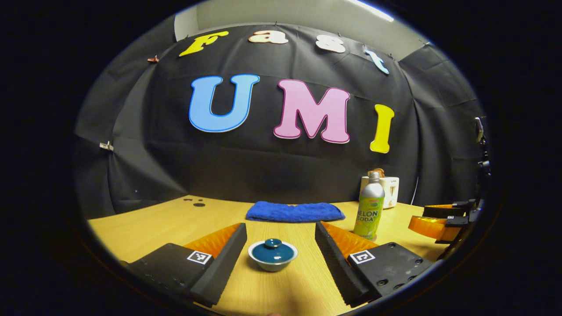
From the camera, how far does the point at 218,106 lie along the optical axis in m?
0.519

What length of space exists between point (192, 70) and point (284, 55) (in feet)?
1.602

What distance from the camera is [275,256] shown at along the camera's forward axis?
0.162 m

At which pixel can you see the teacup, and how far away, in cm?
(273,259), 15.6 cm

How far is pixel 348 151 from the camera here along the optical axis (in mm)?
607

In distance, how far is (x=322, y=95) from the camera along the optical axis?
1.868 feet

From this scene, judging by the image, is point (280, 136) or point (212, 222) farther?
point (280, 136)

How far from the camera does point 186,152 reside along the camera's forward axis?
1.743 ft

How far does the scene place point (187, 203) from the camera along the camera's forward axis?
480 mm

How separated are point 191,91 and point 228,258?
71.8cm

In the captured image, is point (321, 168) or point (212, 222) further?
point (321, 168)

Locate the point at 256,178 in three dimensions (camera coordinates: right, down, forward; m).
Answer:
(-0.102, 0.080, 0.590)

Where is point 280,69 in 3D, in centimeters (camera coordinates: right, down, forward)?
(0.1, -50.4, 54.1)

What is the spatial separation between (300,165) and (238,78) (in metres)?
0.536

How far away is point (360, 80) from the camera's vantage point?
0.579 meters

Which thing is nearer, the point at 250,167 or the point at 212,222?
the point at 212,222

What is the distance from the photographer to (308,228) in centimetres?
36.7

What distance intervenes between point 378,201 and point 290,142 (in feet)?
1.392
